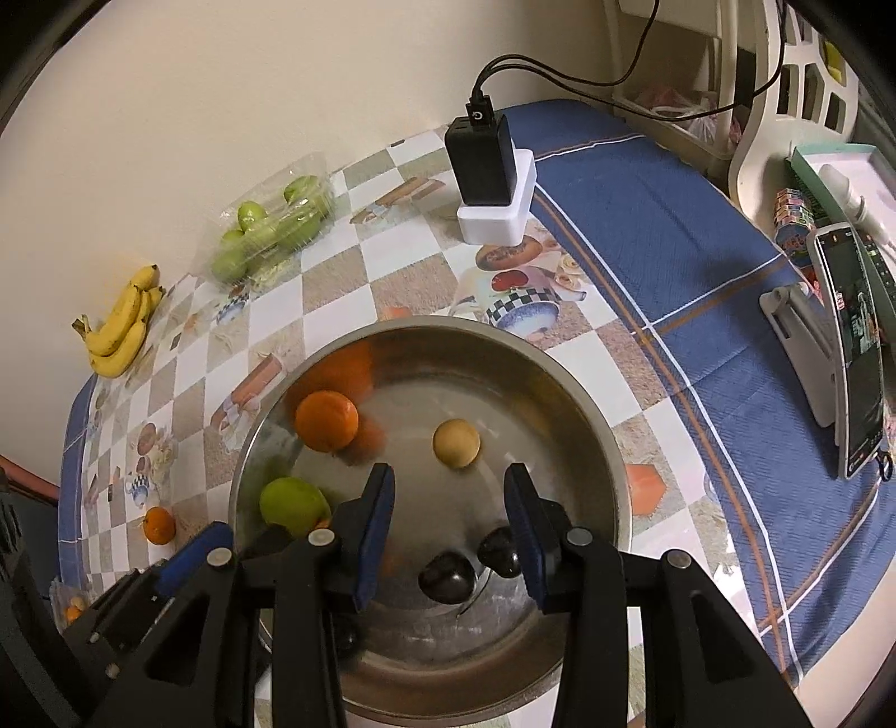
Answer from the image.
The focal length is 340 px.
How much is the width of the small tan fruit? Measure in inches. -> 1
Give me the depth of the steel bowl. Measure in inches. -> 6
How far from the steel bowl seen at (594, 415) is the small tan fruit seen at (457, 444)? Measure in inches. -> 3
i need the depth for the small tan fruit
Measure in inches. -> 7
